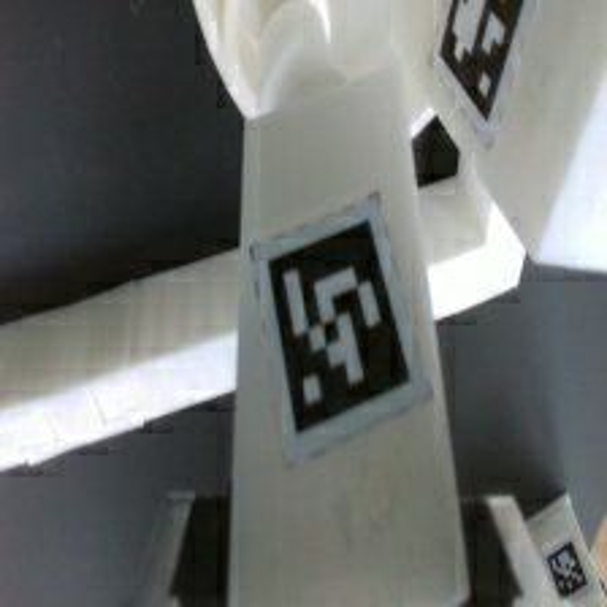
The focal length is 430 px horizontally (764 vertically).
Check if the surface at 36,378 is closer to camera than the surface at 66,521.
Yes
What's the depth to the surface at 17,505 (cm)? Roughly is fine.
24 cm
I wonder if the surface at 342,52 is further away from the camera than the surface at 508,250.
No
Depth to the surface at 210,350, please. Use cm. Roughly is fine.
18 cm
